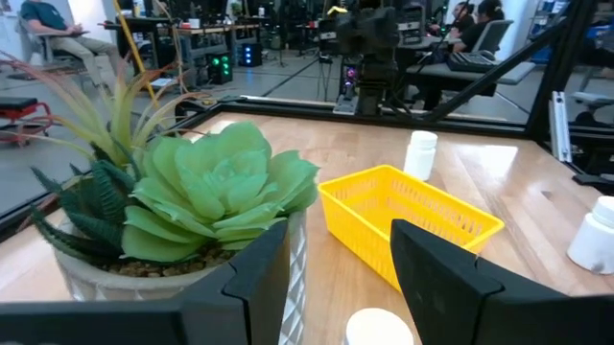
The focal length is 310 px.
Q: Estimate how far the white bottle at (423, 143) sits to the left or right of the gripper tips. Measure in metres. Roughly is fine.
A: Right 0.17 metres.
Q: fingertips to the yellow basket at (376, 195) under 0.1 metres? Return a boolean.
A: False
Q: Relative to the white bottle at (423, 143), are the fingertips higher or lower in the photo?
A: Lower.
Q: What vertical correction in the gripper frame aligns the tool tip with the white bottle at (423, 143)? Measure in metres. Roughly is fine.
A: Down 0.06 metres.
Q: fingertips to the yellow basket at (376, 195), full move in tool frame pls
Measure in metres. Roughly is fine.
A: Right 0.07 metres / down 0.10 metres / forward 0.26 metres.
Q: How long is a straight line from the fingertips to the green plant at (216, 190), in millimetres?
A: ~67 millimetres.
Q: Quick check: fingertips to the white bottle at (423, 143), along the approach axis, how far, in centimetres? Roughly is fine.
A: ~37 centimetres.
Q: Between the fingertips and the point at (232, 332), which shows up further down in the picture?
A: The point at (232, 332).
